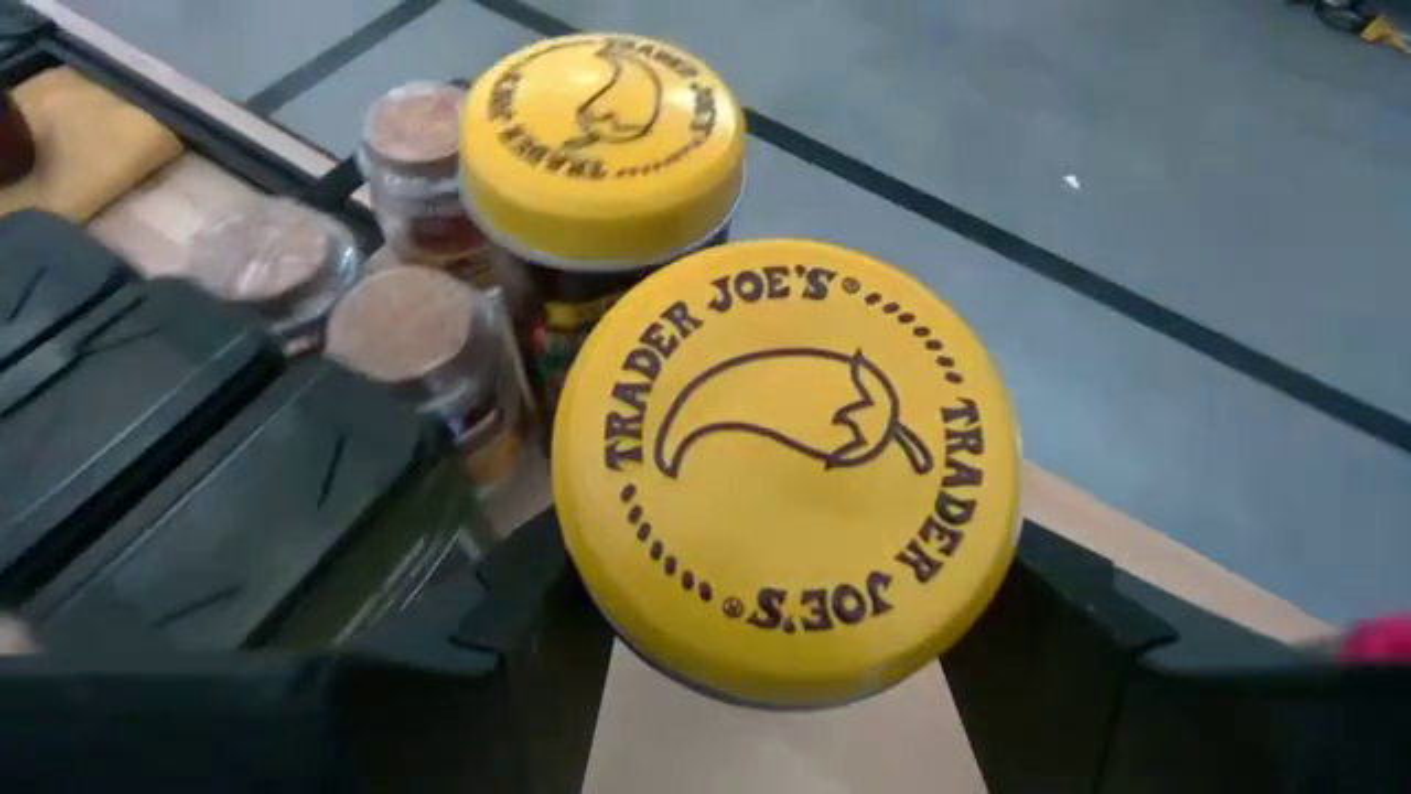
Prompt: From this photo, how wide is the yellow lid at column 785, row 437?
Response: 1.9in.

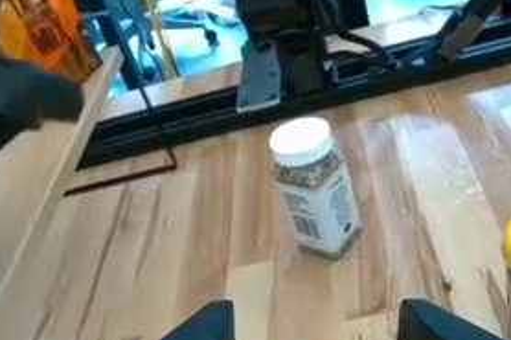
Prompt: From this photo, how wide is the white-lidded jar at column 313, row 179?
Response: 2.0in.

